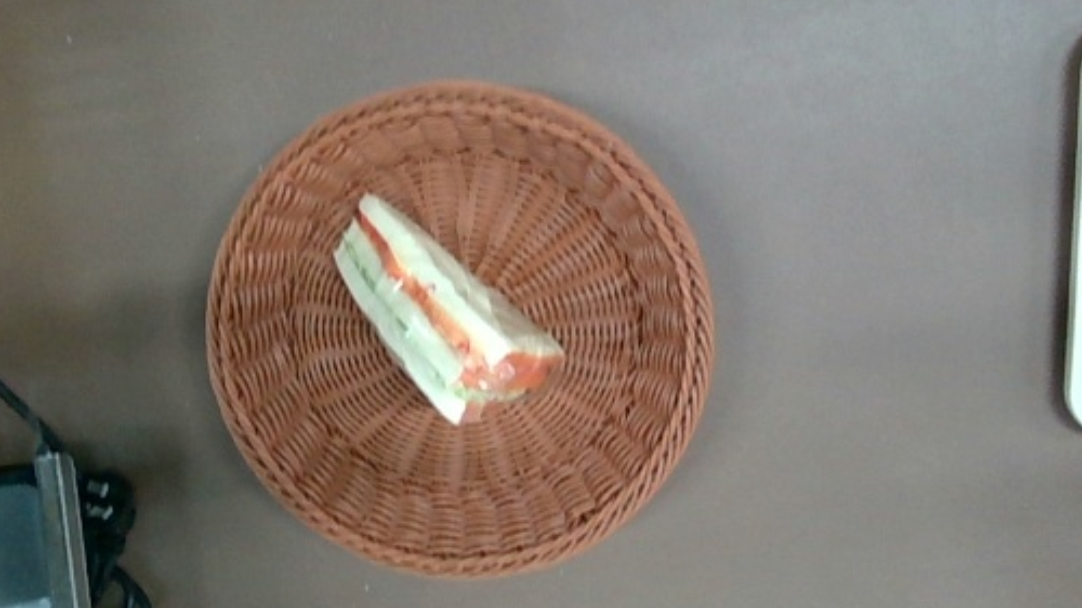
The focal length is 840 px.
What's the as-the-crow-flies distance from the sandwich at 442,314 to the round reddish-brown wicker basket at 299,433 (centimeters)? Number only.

13.6

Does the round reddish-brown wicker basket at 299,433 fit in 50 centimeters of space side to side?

yes

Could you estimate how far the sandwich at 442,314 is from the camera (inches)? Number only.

17.5

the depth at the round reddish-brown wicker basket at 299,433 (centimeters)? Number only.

51.1

